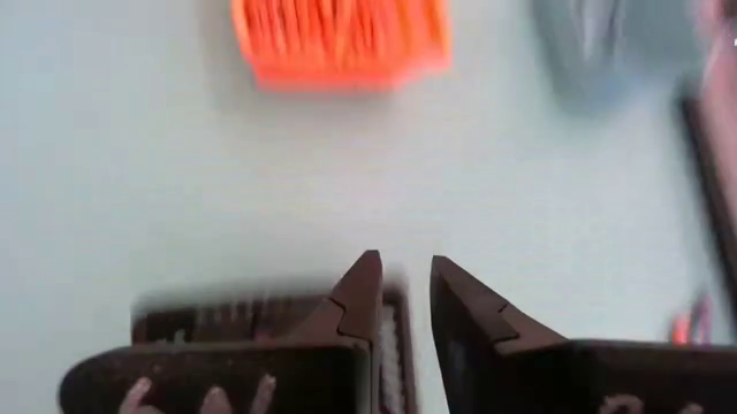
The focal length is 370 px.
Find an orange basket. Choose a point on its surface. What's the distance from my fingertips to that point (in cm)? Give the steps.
Where the fingertips would meet: at (410, 272), depth ~ 10.9 cm
Orange basket: at (336, 62), depth ~ 20.5 cm
Forward = object depth - fingertip depth = 20.5 - 10.9 = 9.6 cm
Right of the fingertips ~ -3.1 cm
Down from the fingertips ~ -9.9 cm
Total distance = sqrt(forward**2 + right**2 + down**2) = sqrt(9.6**2 + (-3.1)**2 + (-9.9)**2) = 14.1 cm
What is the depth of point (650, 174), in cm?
31.8
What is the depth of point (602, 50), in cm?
30.4
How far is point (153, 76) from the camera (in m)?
0.200
